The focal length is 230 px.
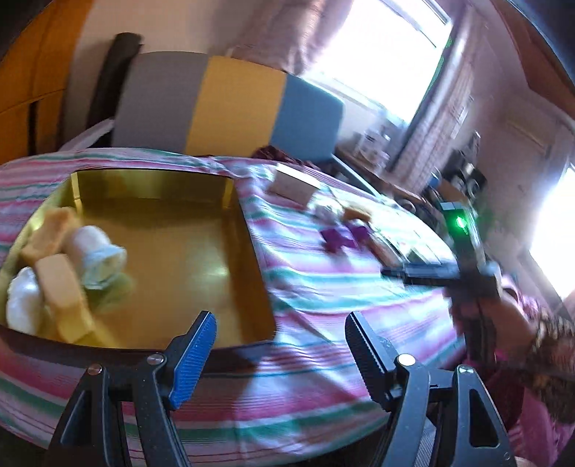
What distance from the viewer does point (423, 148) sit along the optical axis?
148.8 cm

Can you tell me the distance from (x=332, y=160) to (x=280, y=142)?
1.061 feet

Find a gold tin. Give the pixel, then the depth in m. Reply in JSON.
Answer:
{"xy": [234, 257], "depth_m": 0.274}

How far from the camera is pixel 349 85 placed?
4.247 ft

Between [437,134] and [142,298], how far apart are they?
202.9 cm

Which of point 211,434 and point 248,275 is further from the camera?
point 248,275

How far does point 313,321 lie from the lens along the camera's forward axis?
234mm

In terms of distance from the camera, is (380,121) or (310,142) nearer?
(310,142)

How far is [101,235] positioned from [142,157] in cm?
32.9

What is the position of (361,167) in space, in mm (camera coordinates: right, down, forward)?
(438, -396, 1244)

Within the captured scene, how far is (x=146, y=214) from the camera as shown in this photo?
0.916 ft

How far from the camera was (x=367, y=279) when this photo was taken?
13.84 inches

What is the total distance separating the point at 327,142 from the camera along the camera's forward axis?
3.743 ft

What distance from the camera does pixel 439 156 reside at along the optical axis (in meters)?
1.574

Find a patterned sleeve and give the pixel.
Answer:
[549,349]

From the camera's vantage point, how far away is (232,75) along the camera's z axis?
822 mm

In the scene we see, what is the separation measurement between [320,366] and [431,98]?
6.642 ft

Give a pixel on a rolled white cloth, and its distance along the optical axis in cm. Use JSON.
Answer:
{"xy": [94, 253], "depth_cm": 15.0}

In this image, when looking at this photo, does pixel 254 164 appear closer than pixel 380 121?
Yes

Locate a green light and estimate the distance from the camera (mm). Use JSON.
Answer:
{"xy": [461, 222], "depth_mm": 208}

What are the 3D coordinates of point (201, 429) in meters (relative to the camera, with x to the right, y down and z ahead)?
(-0.064, 0.145, 0.111)
